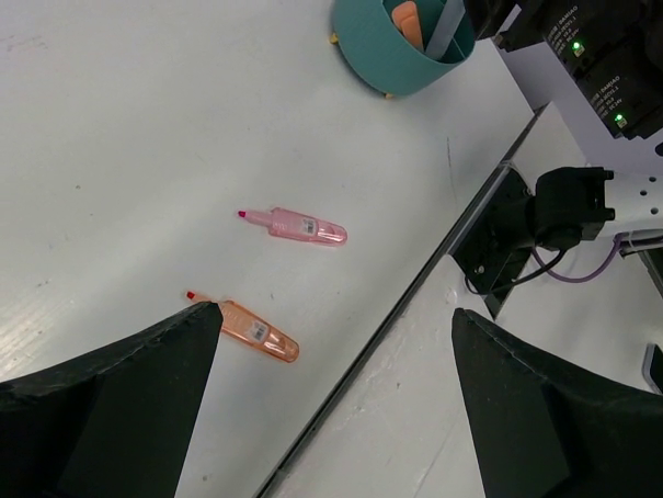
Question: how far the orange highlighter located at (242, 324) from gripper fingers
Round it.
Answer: ~24 centimeters.

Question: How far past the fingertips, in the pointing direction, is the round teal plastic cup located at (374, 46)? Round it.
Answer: ~37 centimeters.

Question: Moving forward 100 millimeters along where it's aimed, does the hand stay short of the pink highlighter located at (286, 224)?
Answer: Yes.

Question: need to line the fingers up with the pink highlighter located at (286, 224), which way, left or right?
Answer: Left.

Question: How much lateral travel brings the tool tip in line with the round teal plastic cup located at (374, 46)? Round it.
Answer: Right: 3 centimeters.

